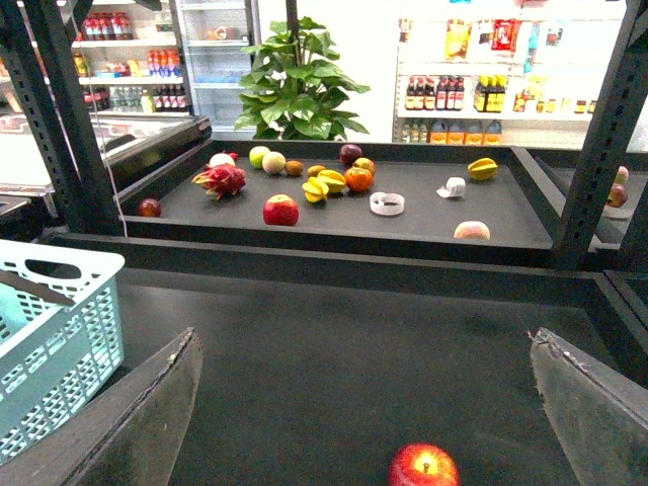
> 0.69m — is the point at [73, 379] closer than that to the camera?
Yes
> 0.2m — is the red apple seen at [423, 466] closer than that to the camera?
No
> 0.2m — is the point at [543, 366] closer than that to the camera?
Yes
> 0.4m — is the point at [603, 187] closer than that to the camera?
No
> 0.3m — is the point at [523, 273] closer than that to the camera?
No
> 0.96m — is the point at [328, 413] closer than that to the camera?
Yes
